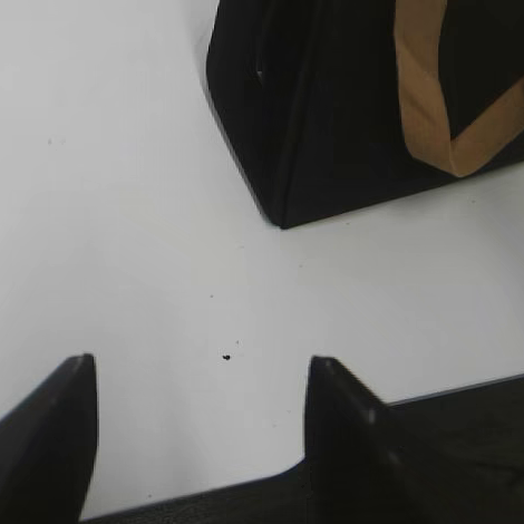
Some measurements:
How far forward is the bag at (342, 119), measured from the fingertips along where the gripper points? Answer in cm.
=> 20.6 centimetres.
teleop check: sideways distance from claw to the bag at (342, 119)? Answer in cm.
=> Right 7.8 centimetres.
